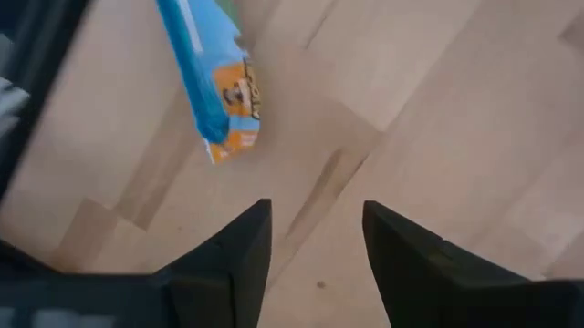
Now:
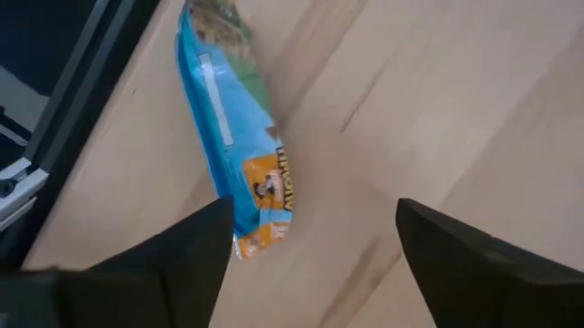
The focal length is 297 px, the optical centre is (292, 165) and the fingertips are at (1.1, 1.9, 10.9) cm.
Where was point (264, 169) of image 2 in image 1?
[232, 77]
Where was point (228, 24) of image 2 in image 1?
out of view
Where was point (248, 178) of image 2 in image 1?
[218, 84]
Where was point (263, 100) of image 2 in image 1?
[230, 12]
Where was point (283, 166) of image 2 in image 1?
[250, 75]
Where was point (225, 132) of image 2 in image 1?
[195, 41]
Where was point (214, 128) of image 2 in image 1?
[186, 36]
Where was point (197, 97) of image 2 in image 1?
[168, 7]
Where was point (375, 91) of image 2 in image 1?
[334, 13]
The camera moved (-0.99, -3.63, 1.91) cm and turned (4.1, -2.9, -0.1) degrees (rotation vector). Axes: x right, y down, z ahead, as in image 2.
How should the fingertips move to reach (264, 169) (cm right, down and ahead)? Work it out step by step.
Match in image 1: (232, 77)
Lens distortion: small
Corrected for the turn = (232, 77) rotated by (-4.1, 2.9, 0.1) degrees = (249, 100)
Shift in y = 100 - 169 = -69 px
Pixels from centre = 100 - 165 = -65 px
Depth = (focal length × move down - pixels from centre × move ahead) / shift = (297 × (-3.63) - (-65) × 1.91) / (-69) = (-1078.11 - (-124.15)) / (-69) = -953.96 / (-69) = 13.8 cm
Right of the camera = (x - centre x) × depth / focal length = (264 - 292) × 13.8 / 297 = -1.3 cm
Down from the camera = (y - centre y) × depth / focal length = (169 - 165) × 13.8 / 297 = 0.2 cm
Offset = (right, down, depth) - fingertips = (-1.3, 0.2, 13.8) - (1.1, 1.9, 10.9) = (-2.4, -1.7, 2.9) cm
Is that point where the fingertips would close? no
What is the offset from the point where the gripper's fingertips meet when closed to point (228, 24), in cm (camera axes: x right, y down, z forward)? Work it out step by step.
Match in image 1: out of view, so can't triangulate
Depth ≈ 13.6 cm
Right of the camera = (x - centre x) × depth / focal length = (228 - 292) × 13.6 / 297 = -2.9 cm
Down from the camera = (y - centre y) × depth / focal length = (24 - 165) × 13.6 / 297 = -6.5 cm
Offset = (right, down, depth) - fingertips = (-2.9, -6.5, 13.6) - (1.1, 1.9, 10.9) = (-4.0, -8.4, 2.7) cm
Is that point where the fingertips would close? no
